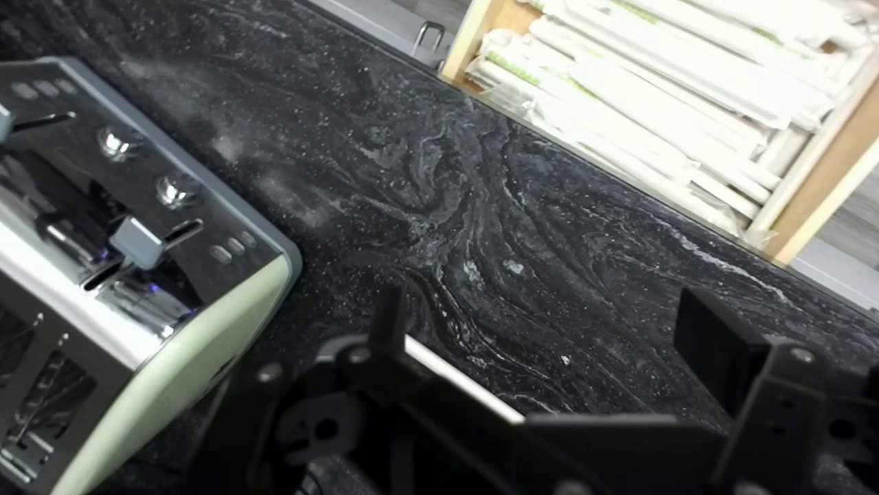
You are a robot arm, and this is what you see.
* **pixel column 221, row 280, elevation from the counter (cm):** 7.4
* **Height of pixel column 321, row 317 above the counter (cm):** 0.0
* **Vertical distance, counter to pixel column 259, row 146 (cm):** 0.0
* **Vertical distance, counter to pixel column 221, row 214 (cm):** 2.9
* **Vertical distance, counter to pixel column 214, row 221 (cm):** 3.8
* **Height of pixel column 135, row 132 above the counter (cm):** 2.2
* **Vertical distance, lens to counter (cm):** 39.5
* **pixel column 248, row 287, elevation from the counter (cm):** 6.4
